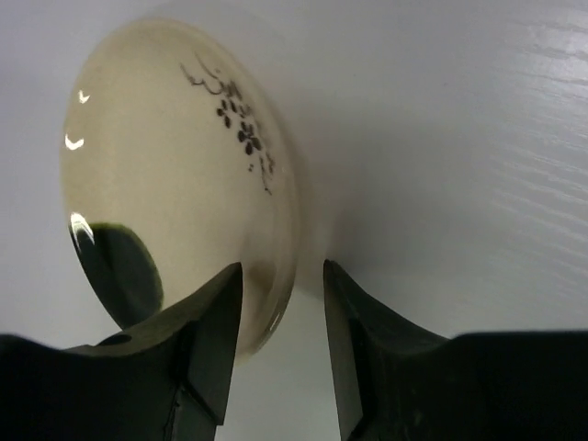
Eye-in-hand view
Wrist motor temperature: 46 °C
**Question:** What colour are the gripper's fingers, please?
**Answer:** The gripper's fingers are black.

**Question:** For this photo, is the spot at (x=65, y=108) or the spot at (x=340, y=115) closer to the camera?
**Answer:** The closer one is the spot at (x=340, y=115).

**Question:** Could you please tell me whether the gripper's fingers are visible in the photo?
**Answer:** Yes, the gripper's fingers are visible at the bottom of the photo.

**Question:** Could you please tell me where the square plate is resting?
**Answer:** The plate is round, not square; it's on a pale surface.

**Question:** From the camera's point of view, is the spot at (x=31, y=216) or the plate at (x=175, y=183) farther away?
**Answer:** Probably the spot at (x=31, y=216).

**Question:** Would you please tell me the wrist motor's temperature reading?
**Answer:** It is 46 °C.

